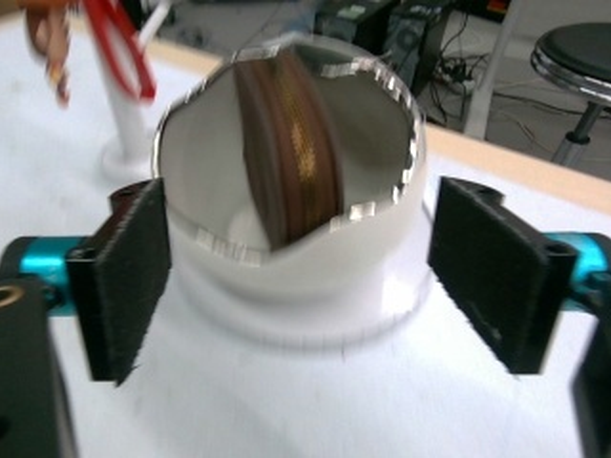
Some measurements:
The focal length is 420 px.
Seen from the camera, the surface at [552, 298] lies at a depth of 79 mm.
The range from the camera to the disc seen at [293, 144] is 159 mm.
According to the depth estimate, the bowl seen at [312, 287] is 188 mm from the camera.
